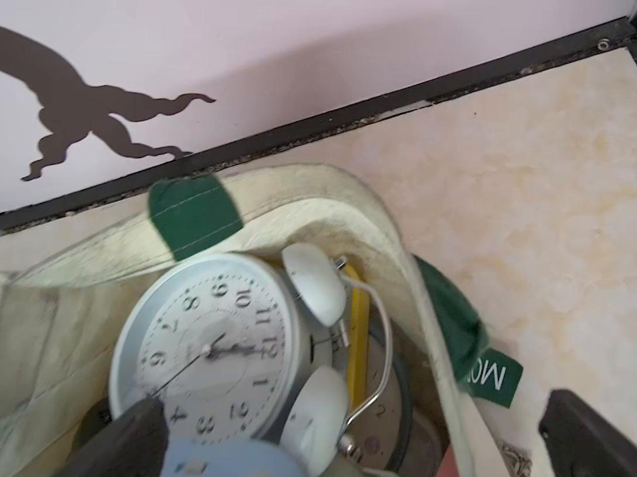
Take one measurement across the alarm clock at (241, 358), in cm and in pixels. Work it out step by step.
Real size ≈ 10.5 cm
Edges: (129, 316), (303, 382)
Size in the image = √((303 − 129)² + (382 − 316)²) = 186 px
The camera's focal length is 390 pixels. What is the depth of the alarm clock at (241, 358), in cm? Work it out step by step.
Depth = focal length × real size ÷ size in the image = 390 × 10.5 ÷ 186 = 22.0 cm
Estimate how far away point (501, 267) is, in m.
0.369
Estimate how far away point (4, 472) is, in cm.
20.8
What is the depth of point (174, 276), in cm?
22.3
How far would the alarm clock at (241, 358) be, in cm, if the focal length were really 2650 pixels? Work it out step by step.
Depth = focal length × real size ÷ size in the image = 2650 × 10.5 ÷ 186 = 149.6 cm
